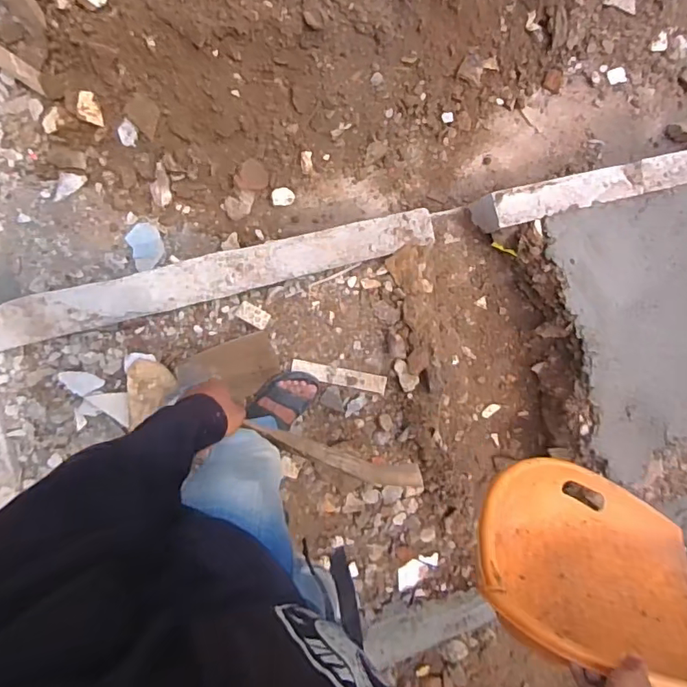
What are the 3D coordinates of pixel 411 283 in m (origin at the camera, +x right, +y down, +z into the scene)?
(0.175, -0.154, 1.295)

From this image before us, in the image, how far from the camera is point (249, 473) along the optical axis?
733mm

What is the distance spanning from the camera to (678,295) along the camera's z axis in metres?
1.363

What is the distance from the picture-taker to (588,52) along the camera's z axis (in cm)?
157.4

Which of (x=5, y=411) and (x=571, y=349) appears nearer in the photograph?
(x=5, y=411)

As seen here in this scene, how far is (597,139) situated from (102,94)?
153.2 cm

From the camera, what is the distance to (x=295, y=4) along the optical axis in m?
1.282

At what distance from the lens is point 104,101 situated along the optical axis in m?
1.387

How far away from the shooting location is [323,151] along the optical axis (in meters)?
1.545

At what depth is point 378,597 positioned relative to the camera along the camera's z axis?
133.1cm

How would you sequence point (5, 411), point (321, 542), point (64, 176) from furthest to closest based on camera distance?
point (64, 176), point (321, 542), point (5, 411)

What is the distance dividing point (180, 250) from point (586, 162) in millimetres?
1360

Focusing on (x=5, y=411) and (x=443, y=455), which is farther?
(x=443, y=455)

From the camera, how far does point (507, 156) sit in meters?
1.652

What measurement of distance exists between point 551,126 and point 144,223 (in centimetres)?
133.3

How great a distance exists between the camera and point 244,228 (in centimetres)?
156.4

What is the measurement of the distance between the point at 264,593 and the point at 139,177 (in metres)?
1.327

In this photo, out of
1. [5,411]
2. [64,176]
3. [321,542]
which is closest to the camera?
[5,411]

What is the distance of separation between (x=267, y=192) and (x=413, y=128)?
1.630 ft

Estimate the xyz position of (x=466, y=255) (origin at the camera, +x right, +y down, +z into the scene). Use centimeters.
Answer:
(36.4, -26.1, 148.4)

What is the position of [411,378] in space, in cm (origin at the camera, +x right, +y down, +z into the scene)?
(17.7, 8.4, 131.1)

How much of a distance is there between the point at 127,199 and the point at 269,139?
44.1 cm

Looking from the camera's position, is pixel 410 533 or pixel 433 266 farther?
pixel 433 266
